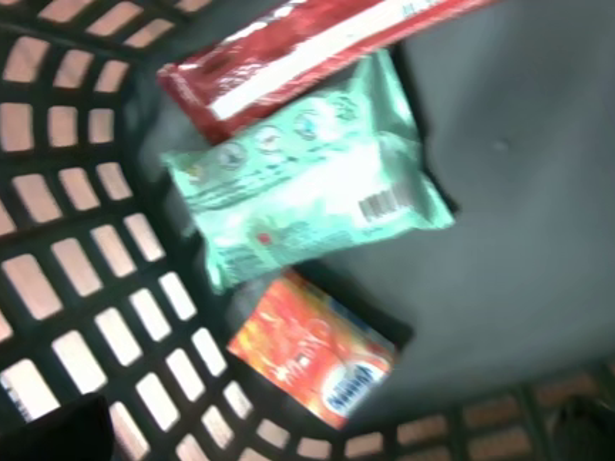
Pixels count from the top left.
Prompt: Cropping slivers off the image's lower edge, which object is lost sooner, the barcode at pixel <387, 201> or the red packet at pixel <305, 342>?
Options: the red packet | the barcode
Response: the red packet

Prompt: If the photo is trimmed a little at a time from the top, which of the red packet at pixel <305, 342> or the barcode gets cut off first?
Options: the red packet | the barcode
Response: the barcode

